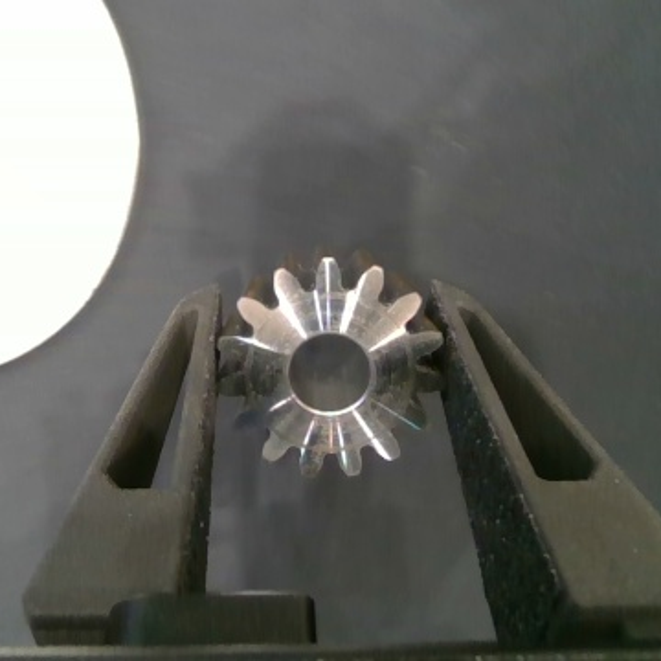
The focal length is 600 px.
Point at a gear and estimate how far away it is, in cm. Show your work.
Location: (331, 351)
Edges: (245, 400), (414, 332)
Apparent size = √((414 - 245)² + (400 - 332)²) = 182 px
Real size ≈ 3.3 cm
Distance from the camera = focal length × real size / apparent size = 600 × 3.3 / 182 = 10.9 cm
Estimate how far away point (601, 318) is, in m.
0.164
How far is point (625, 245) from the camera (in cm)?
15.9
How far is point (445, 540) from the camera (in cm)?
18.3
